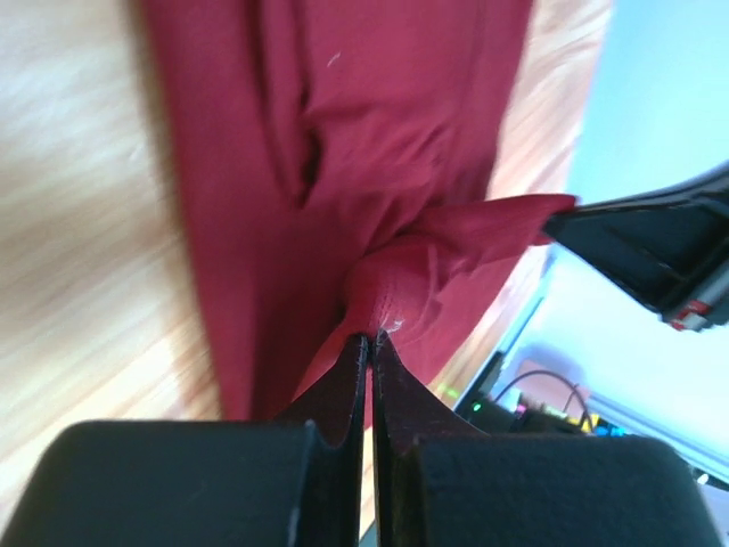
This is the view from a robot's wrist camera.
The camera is 124 mm above the table.
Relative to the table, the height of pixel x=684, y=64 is 78 mm.
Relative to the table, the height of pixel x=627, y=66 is 23 mm.
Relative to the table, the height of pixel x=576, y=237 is 85 mm.
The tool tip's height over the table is 59 mm.
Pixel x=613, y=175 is 45 mm above the table.
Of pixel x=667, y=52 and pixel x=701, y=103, pixel x=667, y=52 is lower.
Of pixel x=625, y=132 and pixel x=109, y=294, pixel x=109, y=294 is lower.
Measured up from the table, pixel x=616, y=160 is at 43 mm.
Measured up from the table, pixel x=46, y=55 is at 0 mm.
